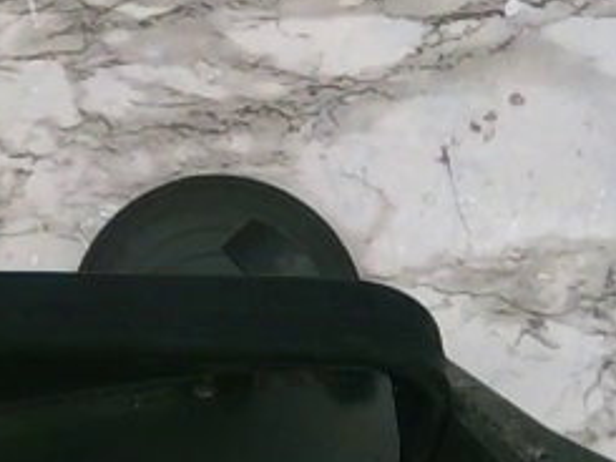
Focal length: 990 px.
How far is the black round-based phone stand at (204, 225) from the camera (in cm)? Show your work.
True size ≈ 8.3 cm
Edges: (113, 223), (334, 229)
Apparent size = √((334 − 113)² + (229 − 223)²) = 221 px
Distance = focal length × true size ÷ apparent size = 990 × 8.3 ÷ 221 = 37.2 cm
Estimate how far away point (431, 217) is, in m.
0.379
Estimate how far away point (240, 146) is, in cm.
38.9
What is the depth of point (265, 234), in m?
0.371
